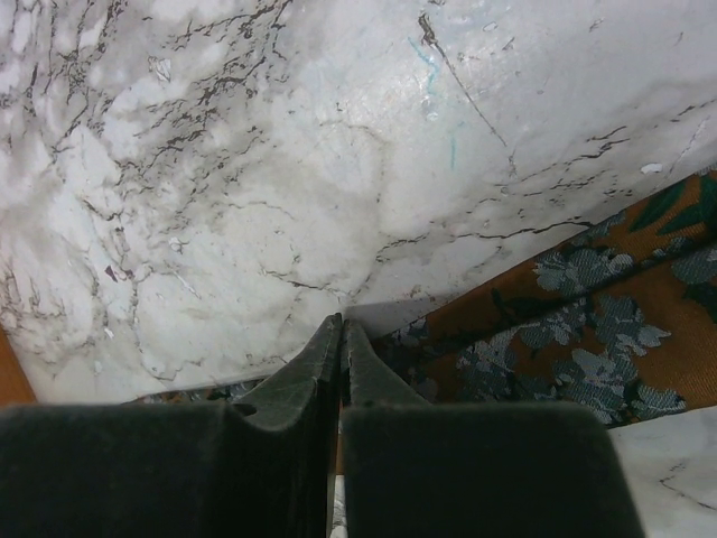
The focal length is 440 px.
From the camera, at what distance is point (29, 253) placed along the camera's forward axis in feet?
0.857

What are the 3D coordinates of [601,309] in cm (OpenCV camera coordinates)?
(5.7, 0.9, 10.4)

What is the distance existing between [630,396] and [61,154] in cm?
24.3

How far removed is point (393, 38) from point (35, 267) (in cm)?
26.5

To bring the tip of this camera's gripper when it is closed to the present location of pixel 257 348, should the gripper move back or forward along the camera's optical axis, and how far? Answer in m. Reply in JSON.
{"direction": "forward", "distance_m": 0.034}

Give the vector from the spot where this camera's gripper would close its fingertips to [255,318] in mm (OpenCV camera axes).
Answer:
(-37, -1, 27)

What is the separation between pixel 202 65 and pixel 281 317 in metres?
0.091

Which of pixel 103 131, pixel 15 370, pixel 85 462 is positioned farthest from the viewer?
pixel 15 370

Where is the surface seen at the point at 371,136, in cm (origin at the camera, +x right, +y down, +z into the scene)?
(0.3, -3.8, 12.1)

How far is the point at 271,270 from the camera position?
16.1 cm

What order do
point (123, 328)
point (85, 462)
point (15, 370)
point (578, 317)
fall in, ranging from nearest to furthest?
point (85, 462) → point (578, 317) → point (123, 328) → point (15, 370)

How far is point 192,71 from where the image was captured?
14.4cm

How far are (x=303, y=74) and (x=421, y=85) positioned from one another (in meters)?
0.037

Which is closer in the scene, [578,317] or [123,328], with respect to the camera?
[578,317]

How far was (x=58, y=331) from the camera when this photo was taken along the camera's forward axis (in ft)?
0.930

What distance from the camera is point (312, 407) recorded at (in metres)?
0.079

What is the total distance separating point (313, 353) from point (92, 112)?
5.85 inches

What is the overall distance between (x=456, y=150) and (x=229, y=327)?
0.124m

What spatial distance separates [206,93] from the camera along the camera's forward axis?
145 mm

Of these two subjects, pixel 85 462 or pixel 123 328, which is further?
pixel 123 328

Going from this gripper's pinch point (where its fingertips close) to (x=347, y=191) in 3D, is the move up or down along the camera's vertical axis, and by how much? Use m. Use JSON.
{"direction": "up", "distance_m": 0.044}

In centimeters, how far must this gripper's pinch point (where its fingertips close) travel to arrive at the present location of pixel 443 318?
3.5

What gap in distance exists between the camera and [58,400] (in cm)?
33.5

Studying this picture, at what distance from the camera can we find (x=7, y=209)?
254 millimetres

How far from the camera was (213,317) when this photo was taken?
0.626 feet

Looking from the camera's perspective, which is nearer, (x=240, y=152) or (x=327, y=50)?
(x=327, y=50)

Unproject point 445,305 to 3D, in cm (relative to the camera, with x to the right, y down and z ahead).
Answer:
(2.5, 1.0, 13.0)
